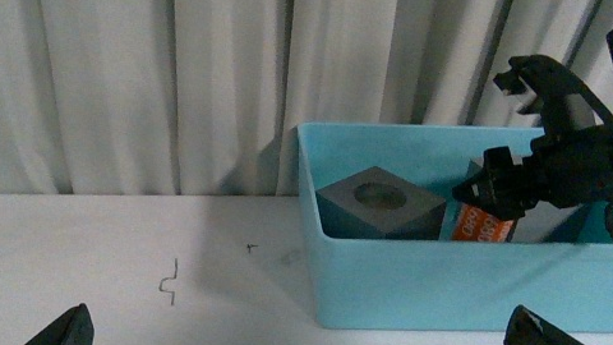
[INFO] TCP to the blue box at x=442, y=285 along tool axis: 25.4 centimeters.
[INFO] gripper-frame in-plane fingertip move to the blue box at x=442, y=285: 15.7 centimeters right, then 19.9 centimeters down.
